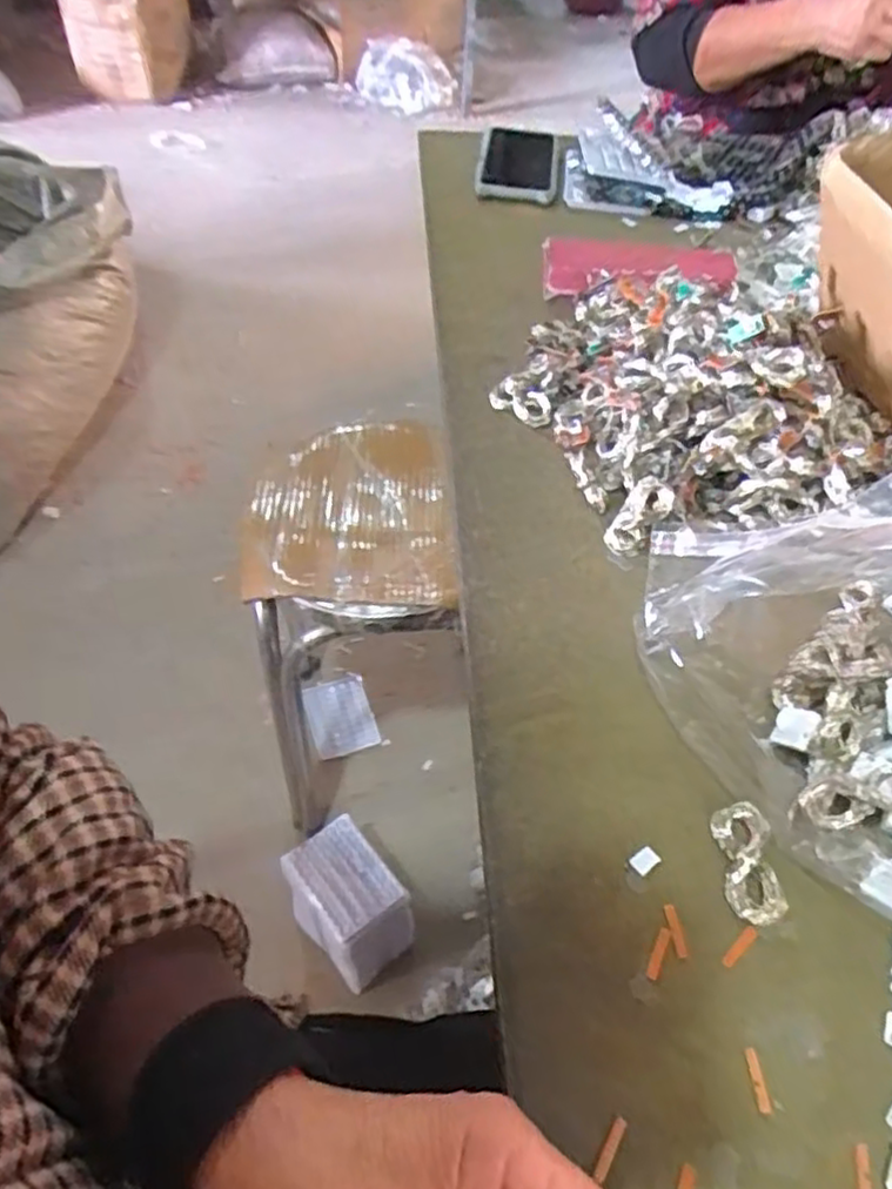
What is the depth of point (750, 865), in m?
0.341
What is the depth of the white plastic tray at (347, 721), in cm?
120.5
